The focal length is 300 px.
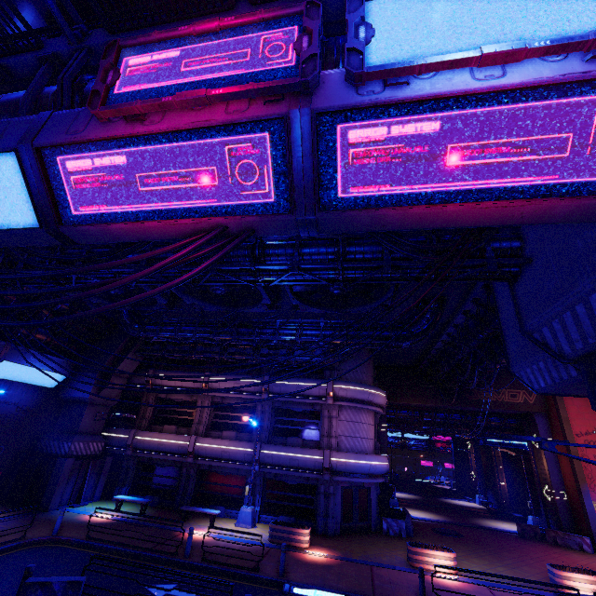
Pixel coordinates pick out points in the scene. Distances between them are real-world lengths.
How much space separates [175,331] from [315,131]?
15693mm

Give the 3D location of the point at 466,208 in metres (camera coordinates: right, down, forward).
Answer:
(2.44, -1.30, 4.32)

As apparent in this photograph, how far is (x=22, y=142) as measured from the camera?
5.30 meters

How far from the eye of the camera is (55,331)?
20.5 metres

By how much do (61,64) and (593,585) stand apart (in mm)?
26666

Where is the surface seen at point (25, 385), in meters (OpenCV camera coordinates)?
(-18.24, 5.83, 19.95)

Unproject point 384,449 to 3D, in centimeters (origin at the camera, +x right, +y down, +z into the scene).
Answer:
(785, 1379, 2716)

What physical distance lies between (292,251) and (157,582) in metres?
13.4

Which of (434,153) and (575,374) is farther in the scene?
(575,374)

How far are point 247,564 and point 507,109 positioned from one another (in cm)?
1765

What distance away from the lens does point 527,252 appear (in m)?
7.43

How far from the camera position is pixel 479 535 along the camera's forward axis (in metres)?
22.2

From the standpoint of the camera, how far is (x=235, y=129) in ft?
15.2

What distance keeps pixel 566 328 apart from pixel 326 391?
16.6 meters

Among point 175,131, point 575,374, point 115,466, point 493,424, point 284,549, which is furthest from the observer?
point 493,424

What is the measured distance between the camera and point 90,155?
521cm

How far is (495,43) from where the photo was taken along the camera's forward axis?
3721mm

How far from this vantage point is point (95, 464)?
825 inches

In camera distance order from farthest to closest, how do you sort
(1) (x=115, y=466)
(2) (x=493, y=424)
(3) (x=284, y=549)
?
(2) (x=493, y=424) → (1) (x=115, y=466) → (3) (x=284, y=549)

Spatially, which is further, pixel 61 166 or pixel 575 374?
pixel 575 374

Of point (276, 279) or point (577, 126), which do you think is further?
point (276, 279)

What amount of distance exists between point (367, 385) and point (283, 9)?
70.6 feet

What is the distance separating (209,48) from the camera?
4746mm
